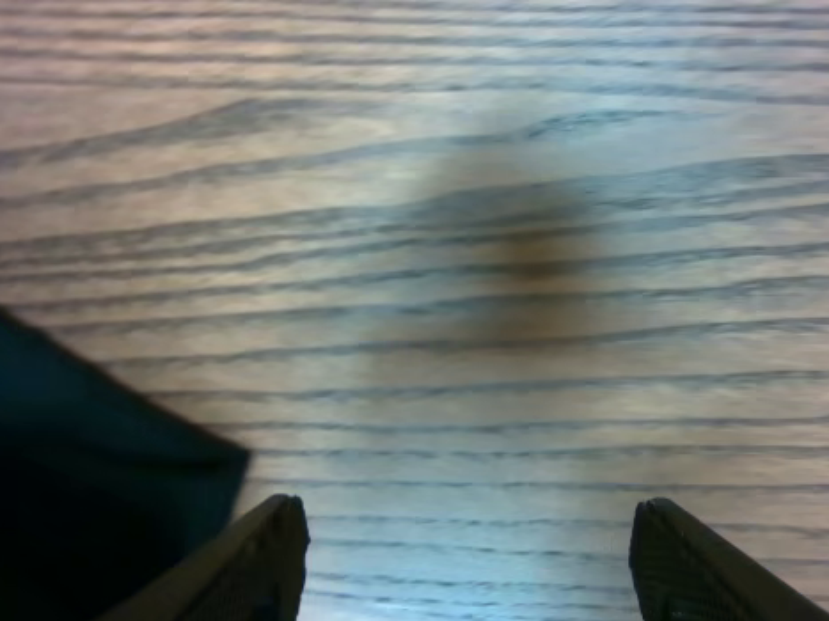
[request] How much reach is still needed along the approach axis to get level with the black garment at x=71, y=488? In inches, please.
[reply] 1.6 inches
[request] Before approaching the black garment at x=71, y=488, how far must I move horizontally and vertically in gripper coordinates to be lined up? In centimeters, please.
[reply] 10.0 centimeters left, then 2.8 centimeters down
